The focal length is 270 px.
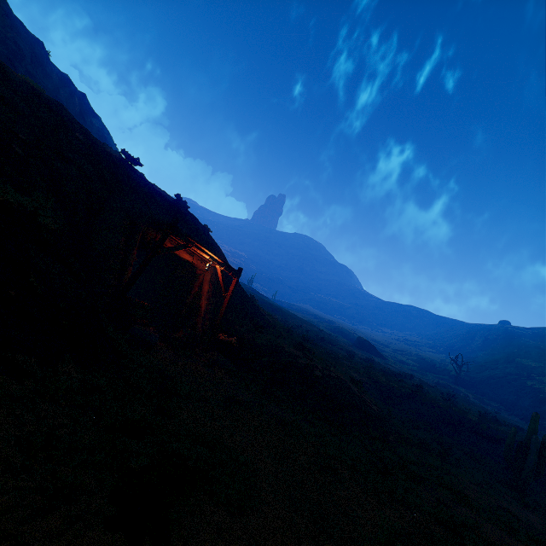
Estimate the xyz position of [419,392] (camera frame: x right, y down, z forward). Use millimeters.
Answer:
(12812, 10496, 23906)

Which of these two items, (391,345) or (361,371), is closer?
(361,371)

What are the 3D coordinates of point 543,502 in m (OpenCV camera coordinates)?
(13.63, 11.61, 13.78)

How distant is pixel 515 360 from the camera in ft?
189

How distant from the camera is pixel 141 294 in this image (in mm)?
18250

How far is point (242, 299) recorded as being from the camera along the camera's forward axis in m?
19.6

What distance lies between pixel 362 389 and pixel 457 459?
18.0ft

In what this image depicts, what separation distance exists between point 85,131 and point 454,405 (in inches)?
1405

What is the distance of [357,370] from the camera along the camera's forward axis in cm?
2358

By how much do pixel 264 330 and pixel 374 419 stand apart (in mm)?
8371

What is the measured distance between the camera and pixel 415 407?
21875 millimetres

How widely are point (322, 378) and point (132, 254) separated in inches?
426

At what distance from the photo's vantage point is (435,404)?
75.6 ft

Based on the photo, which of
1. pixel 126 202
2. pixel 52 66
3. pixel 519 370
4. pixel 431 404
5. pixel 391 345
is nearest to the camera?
pixel 126 202

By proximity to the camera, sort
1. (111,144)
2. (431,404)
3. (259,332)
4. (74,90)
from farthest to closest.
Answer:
(111,144)
(74,90)
(431,404)
(259,332)

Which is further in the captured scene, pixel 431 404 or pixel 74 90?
pixel 74 90

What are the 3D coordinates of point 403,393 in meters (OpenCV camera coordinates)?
(11.06, 10.19, 23.05)

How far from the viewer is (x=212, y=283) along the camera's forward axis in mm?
16484

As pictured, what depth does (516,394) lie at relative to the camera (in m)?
44.3

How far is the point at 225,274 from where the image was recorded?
1894cm

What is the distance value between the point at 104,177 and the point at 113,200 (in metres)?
1.13

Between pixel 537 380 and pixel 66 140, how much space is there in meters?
72.1

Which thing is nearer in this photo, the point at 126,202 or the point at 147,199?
the point at 126,202
